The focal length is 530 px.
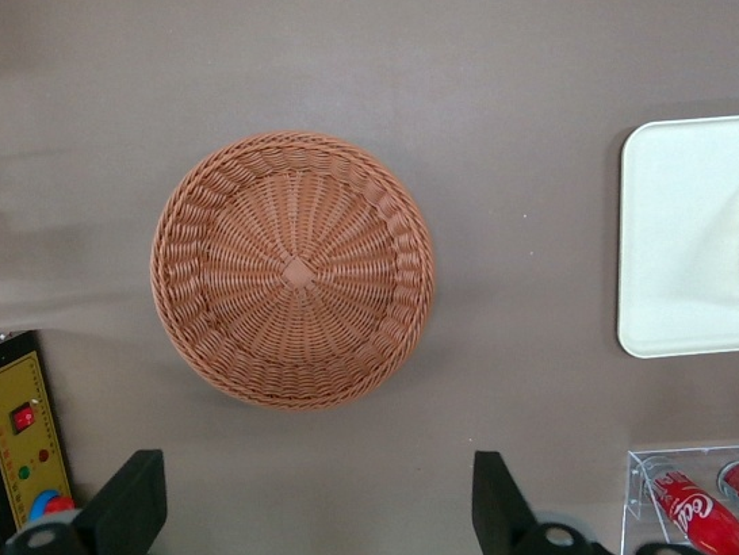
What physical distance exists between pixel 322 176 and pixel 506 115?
0.209 m

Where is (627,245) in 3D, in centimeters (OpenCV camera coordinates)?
(29.1, -3.6, 59.5)

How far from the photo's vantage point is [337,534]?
65.6cm

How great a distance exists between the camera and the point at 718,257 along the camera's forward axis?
0.600 metres

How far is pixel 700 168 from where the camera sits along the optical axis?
0.582 meters

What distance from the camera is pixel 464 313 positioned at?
1.997 feet

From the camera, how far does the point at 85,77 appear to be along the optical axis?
0.556 meters

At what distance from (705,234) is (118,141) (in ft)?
2.166

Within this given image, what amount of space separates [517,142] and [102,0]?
461 mm

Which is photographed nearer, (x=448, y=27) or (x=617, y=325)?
(x=448, y=27)

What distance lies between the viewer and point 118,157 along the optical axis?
0.571 m

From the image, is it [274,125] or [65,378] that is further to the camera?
[65,378]

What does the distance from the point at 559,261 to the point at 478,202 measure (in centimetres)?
11.7

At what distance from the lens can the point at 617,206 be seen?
0.590m

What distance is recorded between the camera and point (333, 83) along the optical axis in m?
0.562

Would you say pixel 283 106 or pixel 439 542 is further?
pixel 439 542

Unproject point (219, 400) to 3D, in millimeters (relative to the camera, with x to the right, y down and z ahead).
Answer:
(-179, 147, 622)
